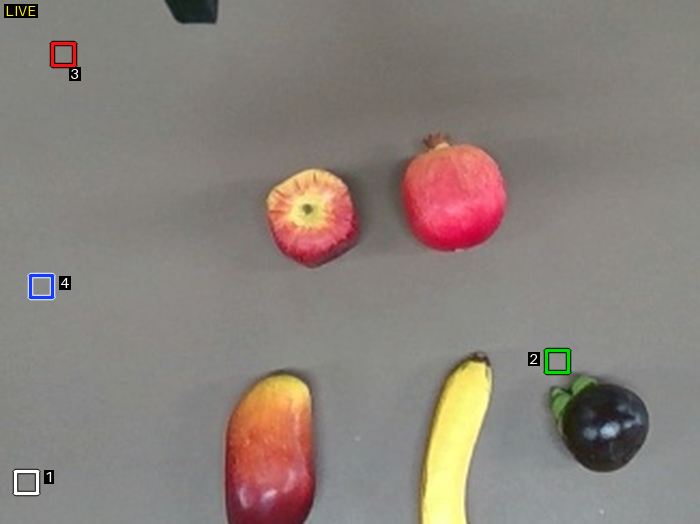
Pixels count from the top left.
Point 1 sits 0.624 meters from the camera.
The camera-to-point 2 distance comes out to 0.619 meters.
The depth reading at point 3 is 0.694 meters.
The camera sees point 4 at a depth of 0.655 meters.
